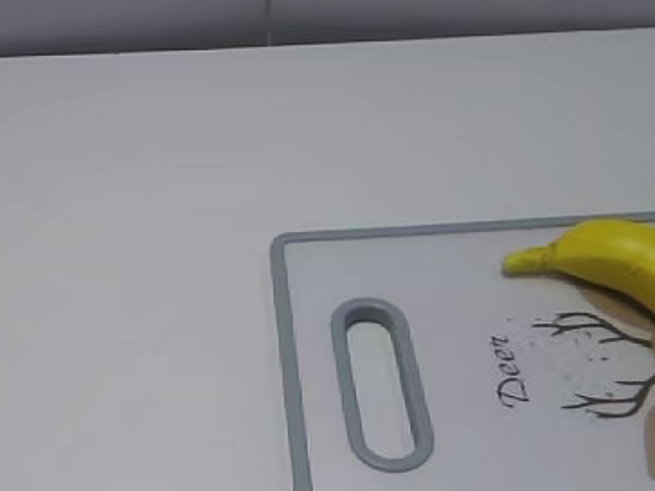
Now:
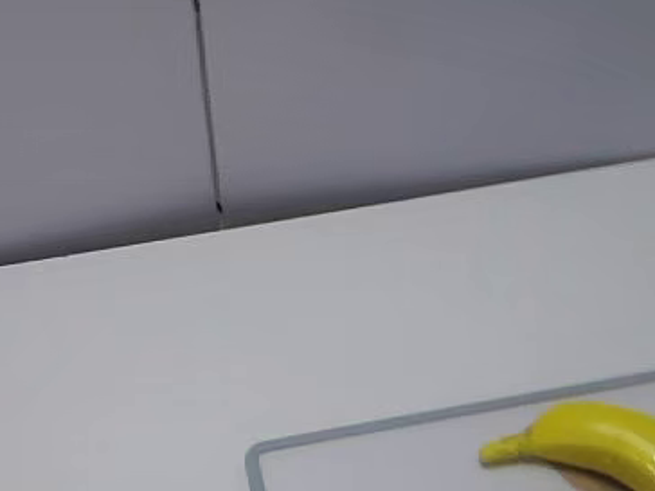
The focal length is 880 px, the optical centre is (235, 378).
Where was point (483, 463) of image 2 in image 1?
[504, 272]
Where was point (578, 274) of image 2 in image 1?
[624, 120]
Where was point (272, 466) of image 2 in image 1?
[296, 254]
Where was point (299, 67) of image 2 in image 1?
out of view
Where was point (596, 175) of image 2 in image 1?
out of view
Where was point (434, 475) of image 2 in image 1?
[454, 280]
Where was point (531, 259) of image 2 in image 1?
[579, 103]
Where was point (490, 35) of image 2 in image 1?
out of view
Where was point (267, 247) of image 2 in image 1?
[313, 66]
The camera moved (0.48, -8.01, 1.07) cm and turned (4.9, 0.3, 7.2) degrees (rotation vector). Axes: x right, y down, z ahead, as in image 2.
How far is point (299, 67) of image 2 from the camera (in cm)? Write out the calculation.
Same point in image 1: out of view, so can't triangulate
Depth: about 61.9 cm
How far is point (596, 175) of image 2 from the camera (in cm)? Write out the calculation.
Same point in image 1: out of view, so can't triangulate
Depth: about 66.8 cm
